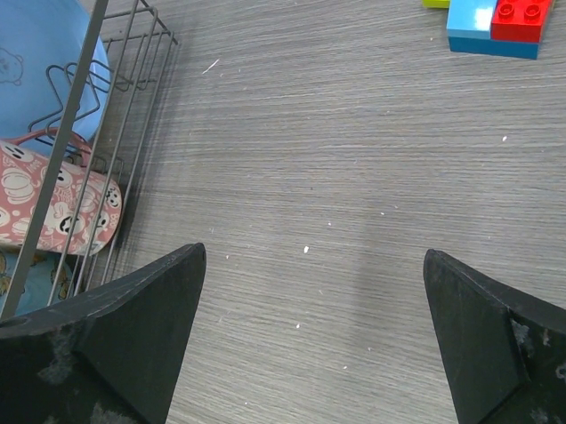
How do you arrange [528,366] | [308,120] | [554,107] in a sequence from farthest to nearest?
[308,120], [554,107], [528,366]

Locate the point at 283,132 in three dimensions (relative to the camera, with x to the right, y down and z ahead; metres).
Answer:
(0.001, -0.075, 0.361)

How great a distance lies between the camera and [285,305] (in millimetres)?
319

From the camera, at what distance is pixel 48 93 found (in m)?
0.423

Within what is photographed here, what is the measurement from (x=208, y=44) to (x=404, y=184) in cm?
28.7

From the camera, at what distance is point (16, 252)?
364 mm

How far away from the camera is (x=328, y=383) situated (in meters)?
0.286

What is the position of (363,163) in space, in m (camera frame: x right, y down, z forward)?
(0.067, -0.040, 0.313)

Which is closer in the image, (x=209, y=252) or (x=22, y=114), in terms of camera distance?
(x=209, y=252)

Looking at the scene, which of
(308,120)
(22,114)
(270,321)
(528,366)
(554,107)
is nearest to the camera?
(528,366)

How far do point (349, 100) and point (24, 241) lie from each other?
0.945 feet

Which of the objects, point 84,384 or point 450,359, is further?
point 450,359

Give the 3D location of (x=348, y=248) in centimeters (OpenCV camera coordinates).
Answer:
(5.2, 2.9, 30.3)

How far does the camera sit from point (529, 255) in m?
0.238

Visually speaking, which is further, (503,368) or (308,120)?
(308,120)

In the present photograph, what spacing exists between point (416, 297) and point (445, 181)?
0.289 feet

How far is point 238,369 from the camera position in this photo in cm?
32.7

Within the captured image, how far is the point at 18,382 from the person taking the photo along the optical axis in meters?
0.063

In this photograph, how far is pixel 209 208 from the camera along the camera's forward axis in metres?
0.384

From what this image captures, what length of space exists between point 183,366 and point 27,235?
0.169 m

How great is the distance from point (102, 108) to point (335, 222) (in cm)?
29.1

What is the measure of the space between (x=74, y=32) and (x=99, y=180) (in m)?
0.167

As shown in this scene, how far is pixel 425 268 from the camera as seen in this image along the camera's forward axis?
14.3 centimetres
